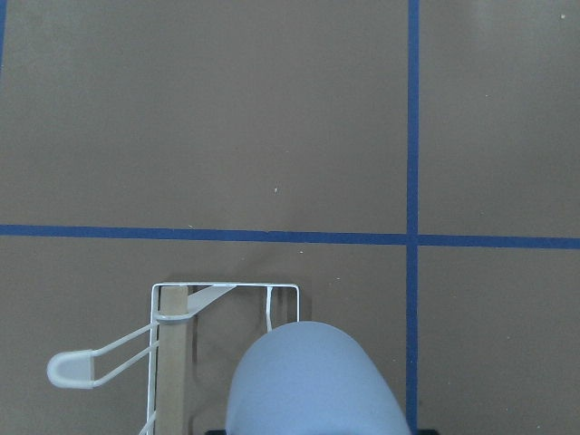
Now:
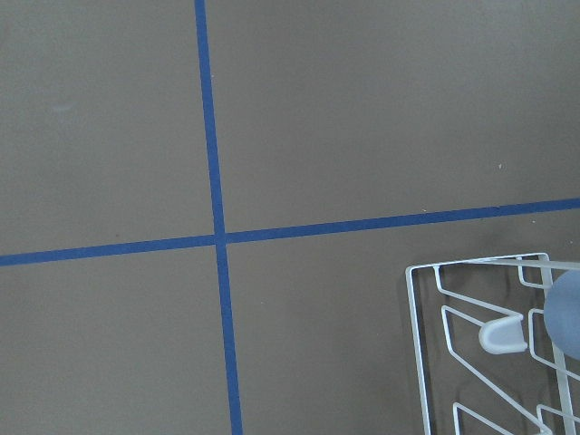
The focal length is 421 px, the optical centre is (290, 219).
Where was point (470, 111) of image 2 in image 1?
[254, 128]
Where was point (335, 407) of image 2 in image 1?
[65, 415]
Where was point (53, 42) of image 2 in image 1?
out of view
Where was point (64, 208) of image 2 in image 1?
out of view
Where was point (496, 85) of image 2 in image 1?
[286, 104]
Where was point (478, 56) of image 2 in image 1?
[273, 71]
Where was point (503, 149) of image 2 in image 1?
[282, 172]
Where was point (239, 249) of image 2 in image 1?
out of view
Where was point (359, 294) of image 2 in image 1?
[108, 304]
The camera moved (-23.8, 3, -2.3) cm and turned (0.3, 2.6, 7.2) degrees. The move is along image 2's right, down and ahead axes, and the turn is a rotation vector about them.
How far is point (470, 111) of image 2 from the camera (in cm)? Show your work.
Same point in image 1: (254, 128)
Lens distortion: small
Without the rotation = (254, 128) rotated by (-0.3, -2.6, -7.2) degrees = (224, 136)
Shift in x = 224 - 470 = -246 px
Pixels from centre = 224 - 290 = -66 px
Depth = (focal length · move right - pixels from centre · move ahead) / shift = (421 · (-23.8) - (-66) · (-2.3)) / (-246) = (-10019.8 - 151.8) / (-246) = -10171.6 / (-246) = 41.3 cm
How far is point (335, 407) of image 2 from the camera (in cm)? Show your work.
Same point in image 1: (65, 415)
Lens distortion: small
Without the rotation = (65, 415) rotated by (-0.3, -2.6, -7.2) degrees = (67, 451)
Shift in x = 67 - 335 = -268 px
Pixels from centre = 67 - 290 = -223 px
Depth = (focal length · move right - pixels from centre · move ahead) / shift = (421 · (-23.8) - (-223) · (-2.3)) / (-268) = (-10019.8 - 512.9) / (-268) = -10532.7 / (-268) = 39.3 cm
